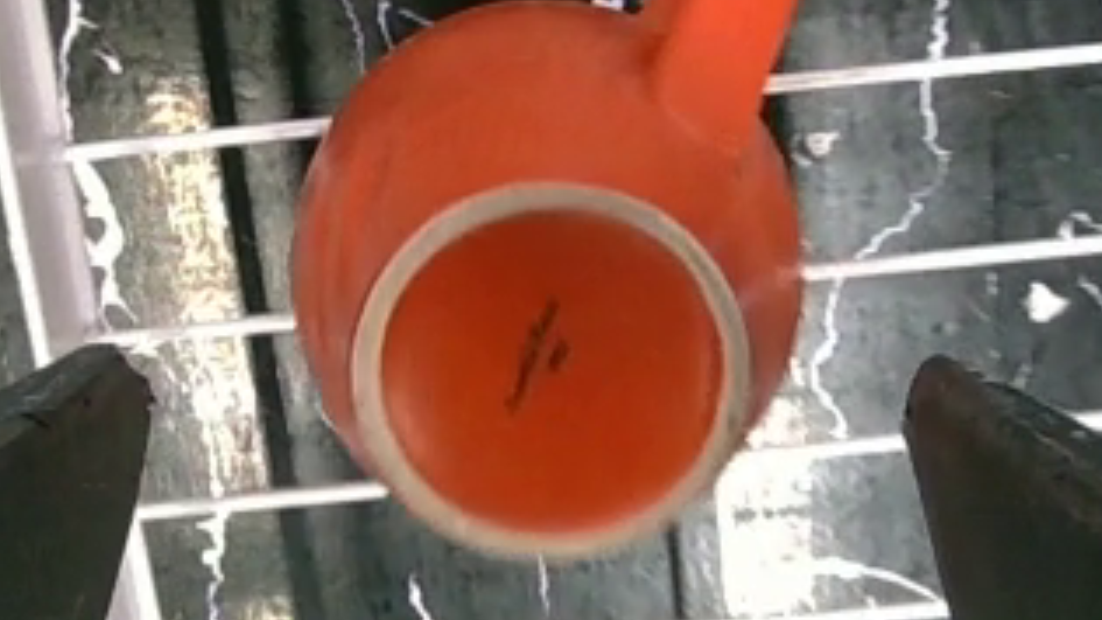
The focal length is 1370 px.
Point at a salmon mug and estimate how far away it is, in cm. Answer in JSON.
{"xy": [551, 246], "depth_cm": 12.9}
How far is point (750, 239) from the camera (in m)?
0.139
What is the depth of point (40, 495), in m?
0.117
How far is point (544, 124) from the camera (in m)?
0.136
